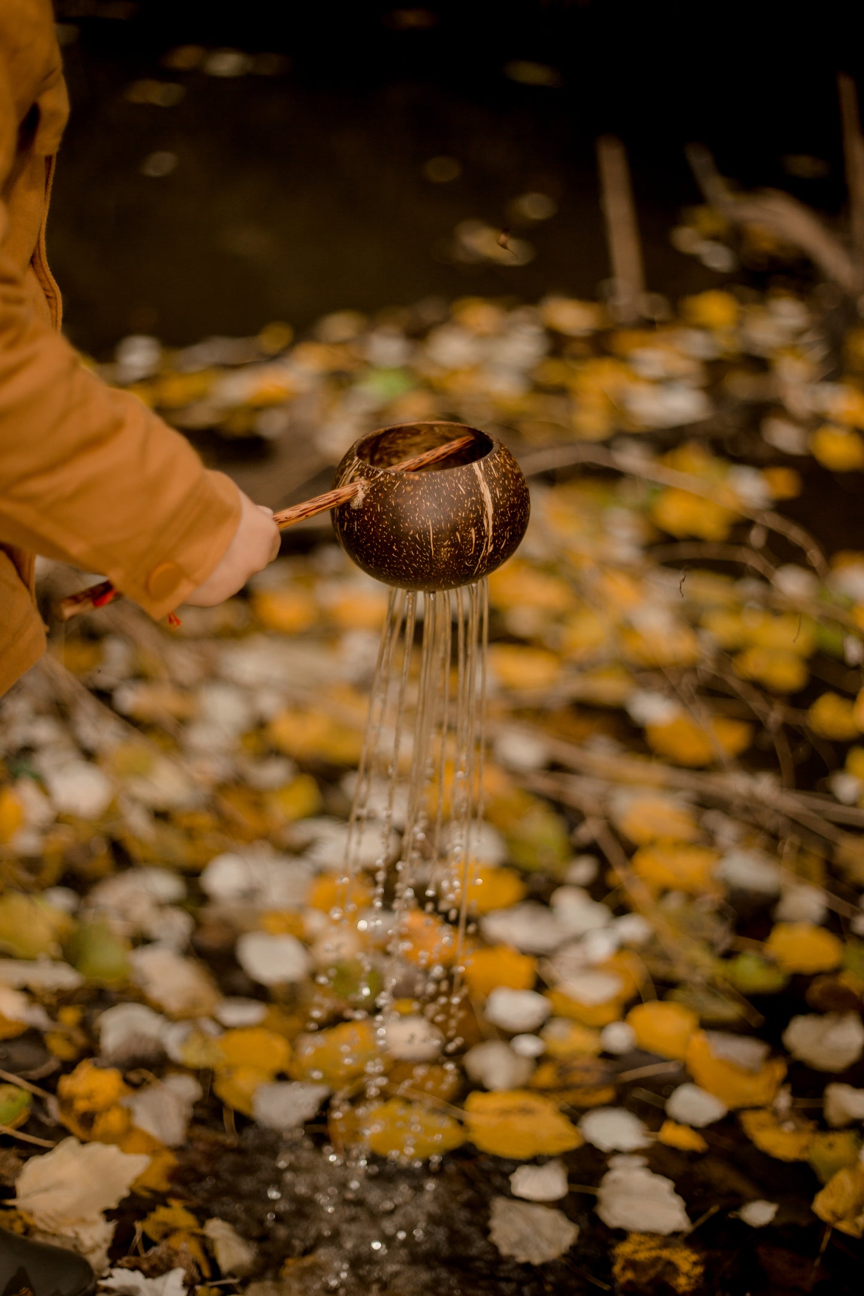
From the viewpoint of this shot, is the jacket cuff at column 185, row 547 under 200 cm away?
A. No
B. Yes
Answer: B.
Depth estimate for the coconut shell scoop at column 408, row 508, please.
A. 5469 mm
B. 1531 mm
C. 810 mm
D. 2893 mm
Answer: C.
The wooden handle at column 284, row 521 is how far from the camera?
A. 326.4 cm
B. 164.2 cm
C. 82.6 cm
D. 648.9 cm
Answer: C.
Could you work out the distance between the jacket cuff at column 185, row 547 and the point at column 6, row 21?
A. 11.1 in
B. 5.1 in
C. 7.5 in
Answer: A.
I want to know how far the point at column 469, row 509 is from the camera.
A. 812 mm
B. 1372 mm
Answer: A.
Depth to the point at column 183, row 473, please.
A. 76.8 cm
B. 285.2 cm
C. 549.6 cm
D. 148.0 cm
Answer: A.
